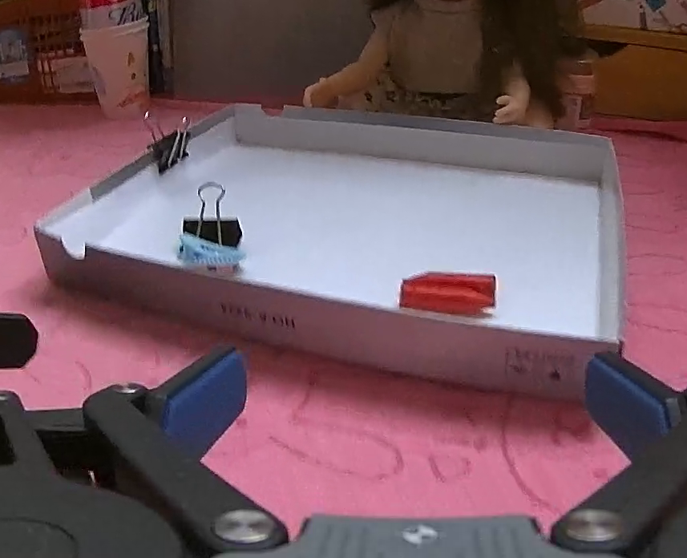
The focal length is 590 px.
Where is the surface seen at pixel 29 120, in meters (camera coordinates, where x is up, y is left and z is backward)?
(0.170, 0.370, -0.609)

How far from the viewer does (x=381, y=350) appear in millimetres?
246

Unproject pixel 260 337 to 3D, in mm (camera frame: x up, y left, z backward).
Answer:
(-26, 38, -269)

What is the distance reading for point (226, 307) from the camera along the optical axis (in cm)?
26.7

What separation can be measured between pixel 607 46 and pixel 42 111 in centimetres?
62.7

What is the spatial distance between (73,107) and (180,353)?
0.501 meters

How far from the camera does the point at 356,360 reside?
25.4 cm

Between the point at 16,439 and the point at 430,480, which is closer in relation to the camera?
the point at 16,439

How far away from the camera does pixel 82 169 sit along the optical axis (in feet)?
1.539

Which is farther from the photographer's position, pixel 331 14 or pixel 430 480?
pixel 331 14

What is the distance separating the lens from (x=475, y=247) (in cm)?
33.1

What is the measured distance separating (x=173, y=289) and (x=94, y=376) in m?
0.056

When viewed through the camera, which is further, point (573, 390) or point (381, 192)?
point (381, 192)

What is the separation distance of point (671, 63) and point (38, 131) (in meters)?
0.639

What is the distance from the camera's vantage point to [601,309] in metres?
0.274

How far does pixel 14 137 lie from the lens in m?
0.558

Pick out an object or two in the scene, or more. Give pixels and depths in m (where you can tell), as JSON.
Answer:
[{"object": "grey shallow tray", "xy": [347, 333], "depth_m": 0.247}, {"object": "doll", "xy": [451, 20], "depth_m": 0.433}, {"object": "light blue hair clip", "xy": [211, 254]}]

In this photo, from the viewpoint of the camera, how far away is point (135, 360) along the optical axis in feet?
0.870
